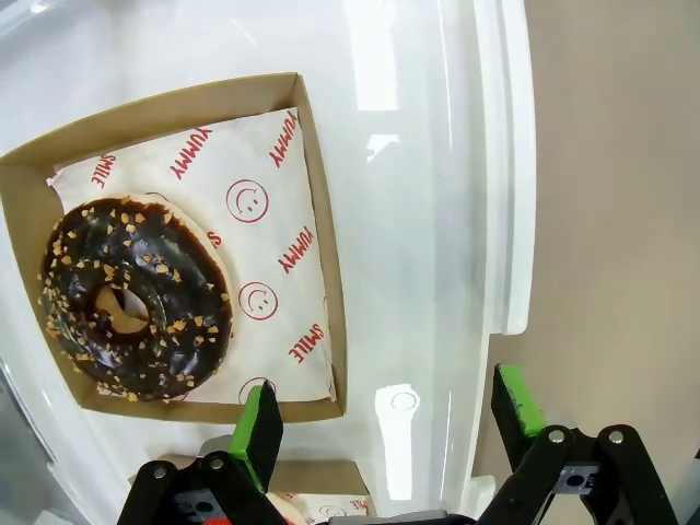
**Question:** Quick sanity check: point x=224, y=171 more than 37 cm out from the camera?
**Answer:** nope

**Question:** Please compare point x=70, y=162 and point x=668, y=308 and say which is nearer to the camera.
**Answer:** point x=70, y=162

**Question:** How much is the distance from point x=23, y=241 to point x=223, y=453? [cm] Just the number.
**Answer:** 13.6

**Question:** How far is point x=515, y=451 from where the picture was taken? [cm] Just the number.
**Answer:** 10.3

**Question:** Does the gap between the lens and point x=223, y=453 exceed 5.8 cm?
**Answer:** yep

